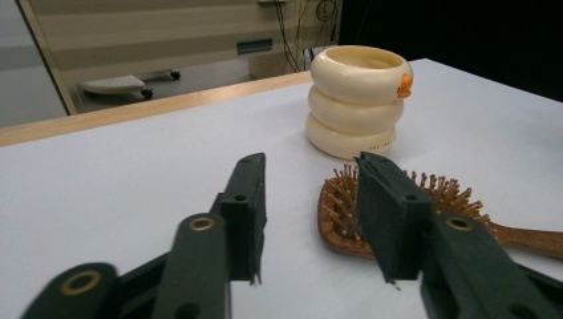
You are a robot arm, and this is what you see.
Point (x=235, y=213) or point (x=299, y=126), farther from camera? Reply in plain English.
=> My answer is point (x=299, y=126).
Point (x=396, y=279) or point (x=23, y=73), farther from camera? Reply in plain English.
=> My answer is point (x=23, y=73).
Point (x=160, y=121) or point (x=167, y=55), farther from camera? Reply in plain English.
=> My answer is point (x=167, y=55).
need distance point (x=235, y=213) to point (x=23, y=73)
Answer in mm. Reply in plain English.
=> Around 1400 mm.
please estimate depth for point (x=41, y=118)
Answer in mm. Reply in plain English.
=> Approximately 1163 mm.
